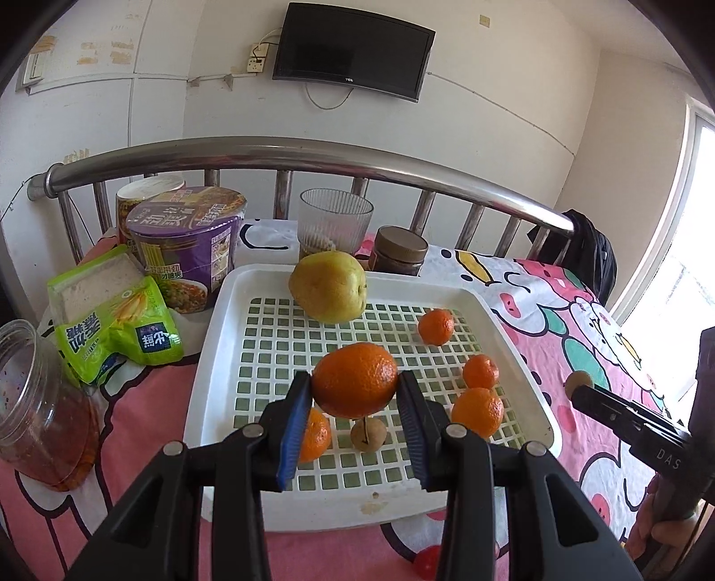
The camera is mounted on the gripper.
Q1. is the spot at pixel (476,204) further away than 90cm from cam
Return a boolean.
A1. false

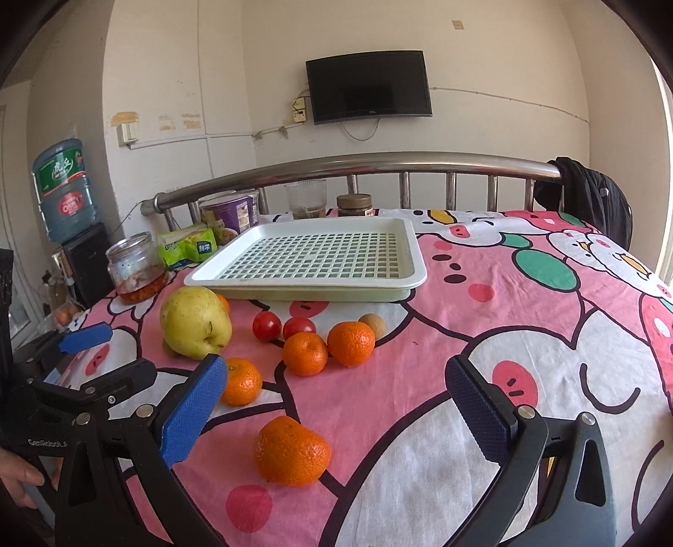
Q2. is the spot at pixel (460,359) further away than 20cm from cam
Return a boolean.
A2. false

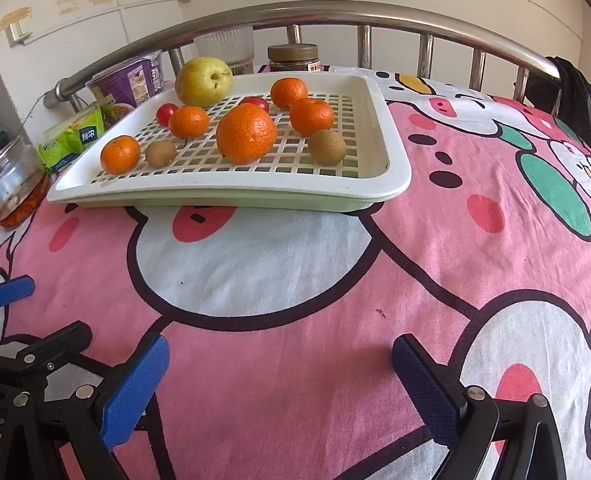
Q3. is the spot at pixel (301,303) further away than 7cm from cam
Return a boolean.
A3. true

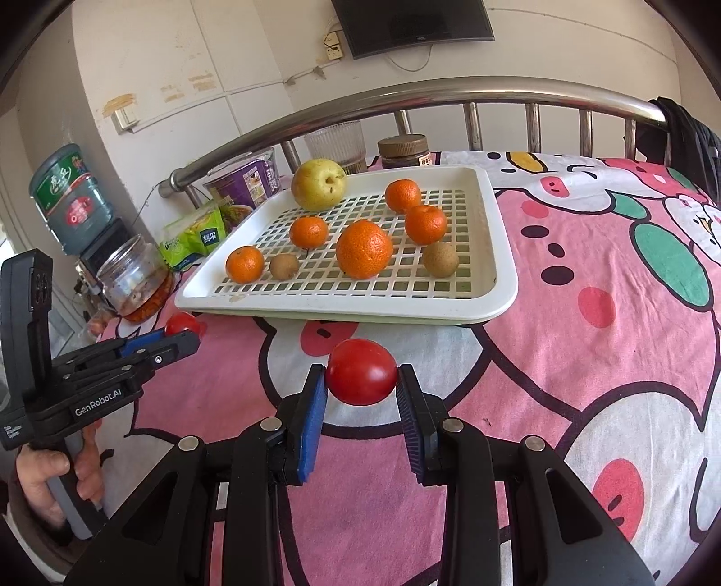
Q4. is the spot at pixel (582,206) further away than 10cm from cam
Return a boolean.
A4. true

